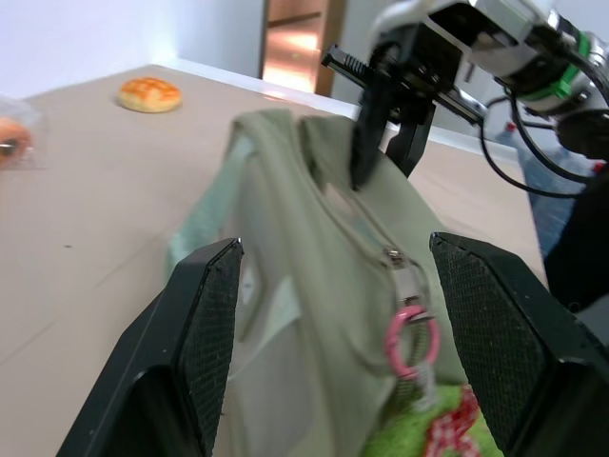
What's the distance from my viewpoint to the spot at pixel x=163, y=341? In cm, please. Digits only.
6.1

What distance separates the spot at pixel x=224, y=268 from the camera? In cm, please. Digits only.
8.5

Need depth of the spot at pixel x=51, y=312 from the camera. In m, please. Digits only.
0.275

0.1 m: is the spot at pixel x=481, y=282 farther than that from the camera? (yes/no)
No.

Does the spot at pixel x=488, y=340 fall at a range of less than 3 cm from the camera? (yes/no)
No.

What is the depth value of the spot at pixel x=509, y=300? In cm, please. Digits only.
6.7

